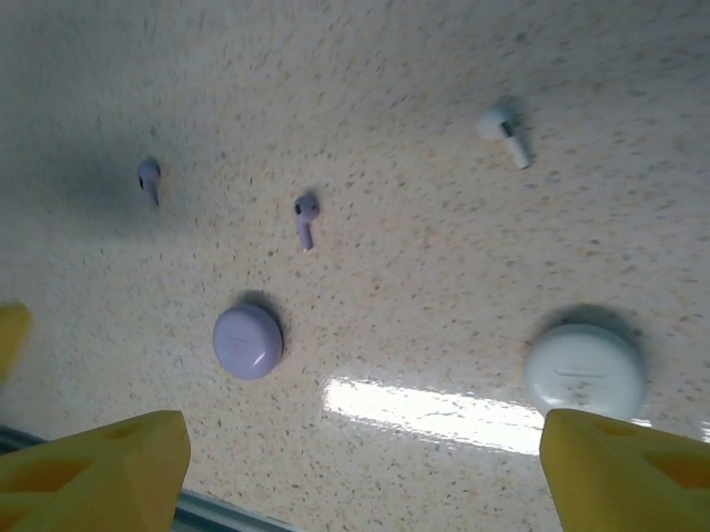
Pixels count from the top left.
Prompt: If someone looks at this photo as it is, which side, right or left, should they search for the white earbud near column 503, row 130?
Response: right

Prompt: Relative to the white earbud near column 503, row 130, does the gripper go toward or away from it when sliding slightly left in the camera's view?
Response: away from

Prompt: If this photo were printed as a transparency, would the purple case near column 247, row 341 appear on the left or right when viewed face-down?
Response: right

